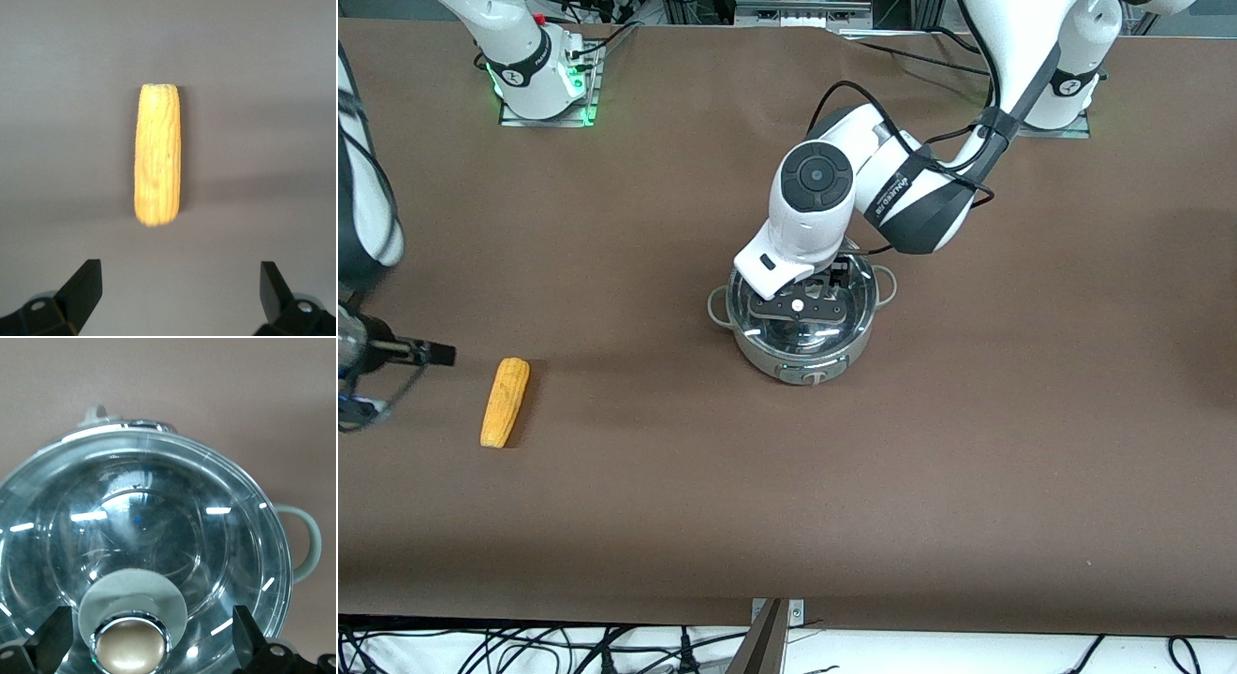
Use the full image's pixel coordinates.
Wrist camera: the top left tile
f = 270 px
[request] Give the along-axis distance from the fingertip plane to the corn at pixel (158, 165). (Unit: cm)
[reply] 12.1 centimeters
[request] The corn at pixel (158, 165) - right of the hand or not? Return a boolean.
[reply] false
